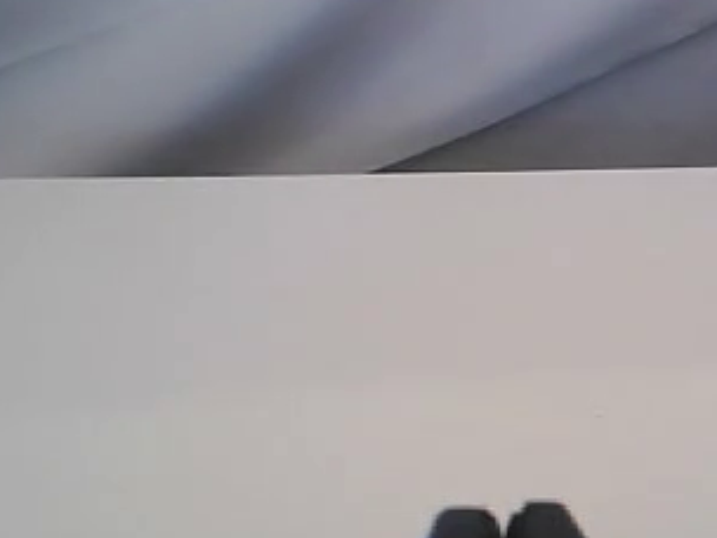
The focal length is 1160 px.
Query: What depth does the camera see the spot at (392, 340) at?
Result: Roughly 0.534 meters from the viewpoint.
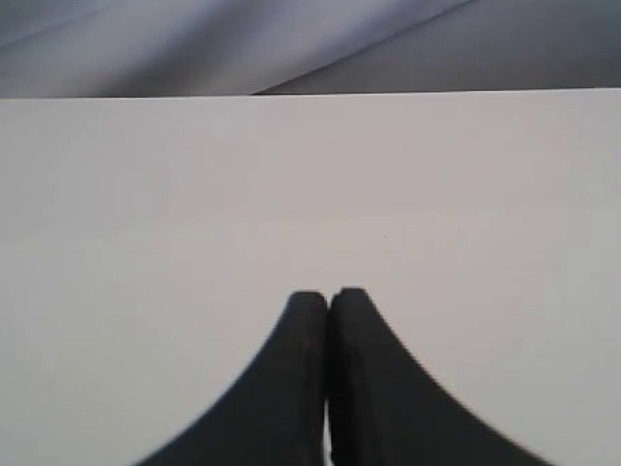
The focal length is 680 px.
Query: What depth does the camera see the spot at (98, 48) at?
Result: Roughly 0.935 meters from the viewpoint.
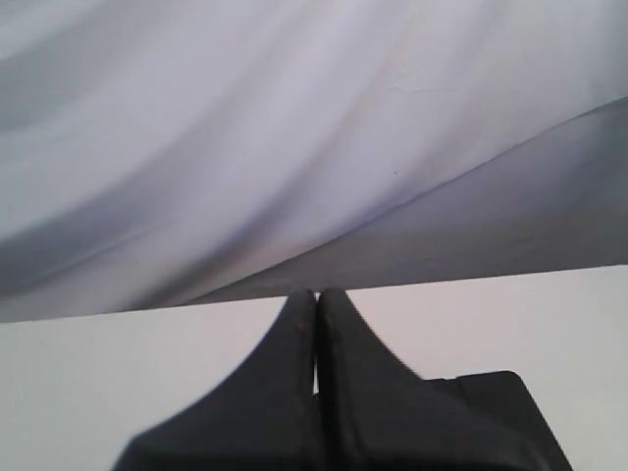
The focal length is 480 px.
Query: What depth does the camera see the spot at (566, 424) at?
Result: Roughly 0.500 meters from the viewpoint.
